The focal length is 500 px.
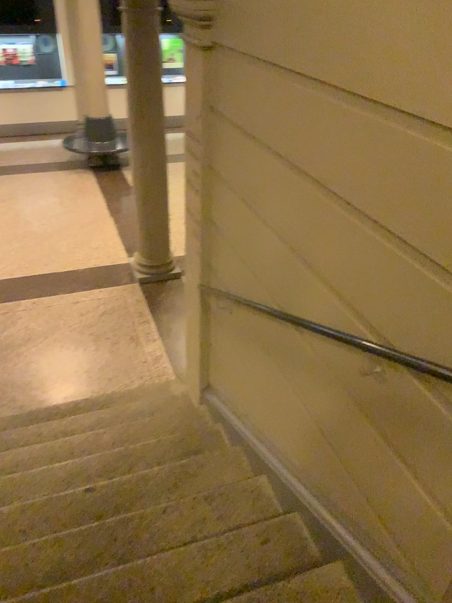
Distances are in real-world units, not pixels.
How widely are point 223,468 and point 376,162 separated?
78.4 inches

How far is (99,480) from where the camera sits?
2.79 m

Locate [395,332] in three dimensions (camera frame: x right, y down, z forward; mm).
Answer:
(469, 102, 1379)

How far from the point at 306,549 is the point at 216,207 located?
163cm

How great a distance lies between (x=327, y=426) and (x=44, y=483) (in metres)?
1.81

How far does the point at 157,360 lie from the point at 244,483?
2314 mm

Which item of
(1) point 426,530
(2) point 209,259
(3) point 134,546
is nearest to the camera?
(1) point 426,530

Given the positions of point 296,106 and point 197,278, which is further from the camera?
point 197,278

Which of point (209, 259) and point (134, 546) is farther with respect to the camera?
point (209, 259)

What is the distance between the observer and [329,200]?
158cm

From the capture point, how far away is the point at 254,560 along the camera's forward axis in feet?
6.61

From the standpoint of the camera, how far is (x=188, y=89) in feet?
8.55

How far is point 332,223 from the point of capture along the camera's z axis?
5.23 feet

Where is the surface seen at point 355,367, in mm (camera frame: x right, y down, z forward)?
(418, 232, 1605)

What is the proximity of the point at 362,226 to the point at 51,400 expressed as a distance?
11.1 ft

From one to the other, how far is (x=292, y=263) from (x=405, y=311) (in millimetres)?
643

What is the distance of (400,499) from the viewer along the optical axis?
4.86 ft

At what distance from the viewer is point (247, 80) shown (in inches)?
79.0

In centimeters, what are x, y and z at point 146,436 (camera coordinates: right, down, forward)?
(-52, 93, 331)

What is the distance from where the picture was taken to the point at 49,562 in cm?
213

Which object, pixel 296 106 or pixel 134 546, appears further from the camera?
pixel 134 546

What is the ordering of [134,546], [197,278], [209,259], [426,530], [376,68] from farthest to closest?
[197,278]
[209,259]
[134,546]
[426,530]
[376,68]

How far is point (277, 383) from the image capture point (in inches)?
87.3
